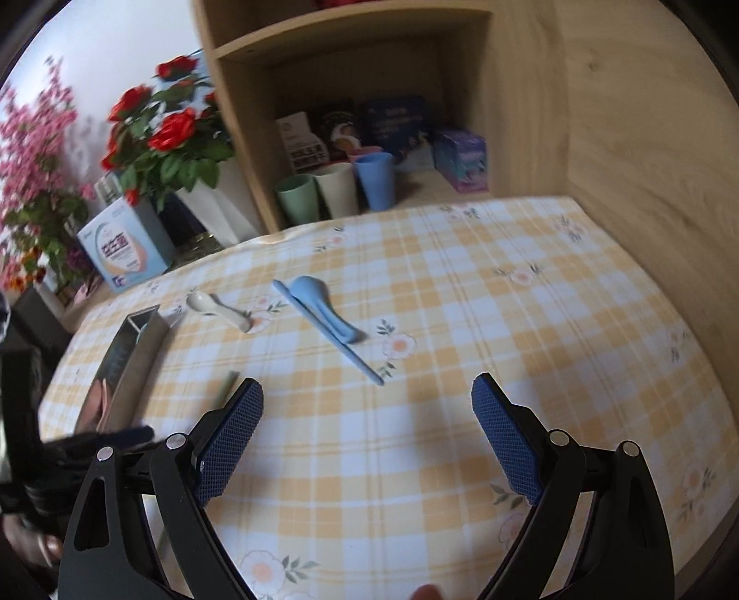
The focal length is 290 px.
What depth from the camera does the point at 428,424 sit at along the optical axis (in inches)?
7.90

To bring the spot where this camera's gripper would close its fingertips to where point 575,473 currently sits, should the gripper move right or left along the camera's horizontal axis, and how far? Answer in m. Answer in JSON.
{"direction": "right", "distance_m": 0.055}

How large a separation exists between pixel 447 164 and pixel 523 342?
0.463 meters

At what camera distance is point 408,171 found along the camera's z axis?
66.2cm

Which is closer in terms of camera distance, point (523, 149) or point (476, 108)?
point (523, 149)

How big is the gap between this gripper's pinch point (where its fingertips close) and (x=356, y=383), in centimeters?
11.8

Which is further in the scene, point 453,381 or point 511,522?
point 453,381

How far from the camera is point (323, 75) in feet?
1.734

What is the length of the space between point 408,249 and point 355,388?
0.211 m

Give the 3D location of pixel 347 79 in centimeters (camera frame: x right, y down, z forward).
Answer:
(-4.2, -56.2, 54.1)

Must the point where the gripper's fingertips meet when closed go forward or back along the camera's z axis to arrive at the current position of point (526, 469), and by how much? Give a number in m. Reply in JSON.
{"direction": "back", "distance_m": 0.067}

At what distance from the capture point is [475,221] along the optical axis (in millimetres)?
398

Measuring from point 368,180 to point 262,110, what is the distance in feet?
0.853

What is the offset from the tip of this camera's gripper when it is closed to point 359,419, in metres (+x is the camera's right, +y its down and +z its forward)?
(-0.005, 0.054, 0.087)

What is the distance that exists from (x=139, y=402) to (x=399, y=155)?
72.2 centimetres

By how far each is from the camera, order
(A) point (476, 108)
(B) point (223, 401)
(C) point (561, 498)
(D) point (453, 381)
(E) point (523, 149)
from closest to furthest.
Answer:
(C) point (561, 498) → (D) point (453, 381) → (B) point (223, 401) → (E) point (523, 149) → (A) point (476, 108)

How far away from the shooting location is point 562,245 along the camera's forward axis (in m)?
0.320

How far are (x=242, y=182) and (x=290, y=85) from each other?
360 mm

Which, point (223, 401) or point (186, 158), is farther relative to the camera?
point (186, 158)

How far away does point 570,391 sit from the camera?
185 mm

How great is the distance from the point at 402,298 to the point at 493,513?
229 millimetres

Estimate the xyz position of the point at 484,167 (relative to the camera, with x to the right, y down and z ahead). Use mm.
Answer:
(237, -275, 482)

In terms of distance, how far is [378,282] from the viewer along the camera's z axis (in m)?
0.336

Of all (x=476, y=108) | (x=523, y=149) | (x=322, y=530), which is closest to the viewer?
(x=322, y=530)

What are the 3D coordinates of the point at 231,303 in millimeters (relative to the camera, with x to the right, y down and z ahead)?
(-188, -4, 373)

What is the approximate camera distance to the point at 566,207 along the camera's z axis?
37.9cm

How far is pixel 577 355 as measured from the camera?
0.205 meters
